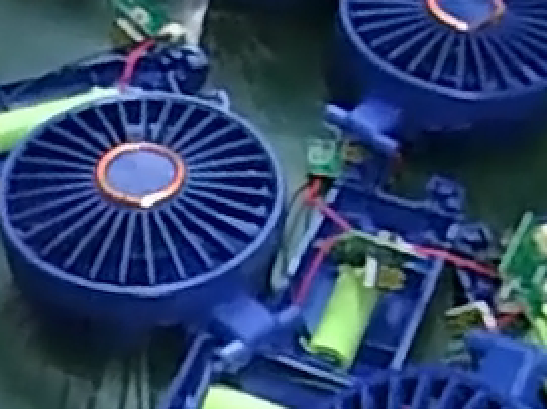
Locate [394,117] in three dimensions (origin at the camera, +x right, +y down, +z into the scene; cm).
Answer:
(4.2, -3.0, 42.0)

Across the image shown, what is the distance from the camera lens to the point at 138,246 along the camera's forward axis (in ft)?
1.204

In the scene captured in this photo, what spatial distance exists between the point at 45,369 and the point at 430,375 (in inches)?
5.23

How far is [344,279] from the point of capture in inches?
15.04

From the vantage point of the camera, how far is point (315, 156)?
1.420ft

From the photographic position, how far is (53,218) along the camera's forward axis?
367 millimetres

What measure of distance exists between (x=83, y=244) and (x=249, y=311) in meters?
0.056

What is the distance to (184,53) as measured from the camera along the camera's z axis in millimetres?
459

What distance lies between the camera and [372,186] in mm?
418

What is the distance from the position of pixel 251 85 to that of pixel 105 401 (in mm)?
162

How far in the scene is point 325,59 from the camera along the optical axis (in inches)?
18.18

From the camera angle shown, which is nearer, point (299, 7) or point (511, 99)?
point (511, 99)

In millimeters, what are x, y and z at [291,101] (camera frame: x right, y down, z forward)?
(7, -39, 459)

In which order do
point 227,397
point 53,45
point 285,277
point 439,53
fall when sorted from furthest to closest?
point 53,45 > point 439,53 > point 285,277 > point 227,397

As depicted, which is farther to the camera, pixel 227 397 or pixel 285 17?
pixel 285 17

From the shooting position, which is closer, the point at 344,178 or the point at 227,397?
the point at 227,397

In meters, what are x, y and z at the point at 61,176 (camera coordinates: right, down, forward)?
(-0.065, -0.009, 0.371)

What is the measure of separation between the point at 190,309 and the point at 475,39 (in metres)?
0.145

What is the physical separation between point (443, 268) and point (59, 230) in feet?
0.396

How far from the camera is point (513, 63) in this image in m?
0.425

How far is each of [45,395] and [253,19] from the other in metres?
0.195

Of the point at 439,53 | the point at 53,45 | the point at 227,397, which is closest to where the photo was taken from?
the point at 227,397

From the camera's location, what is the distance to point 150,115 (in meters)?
0.401
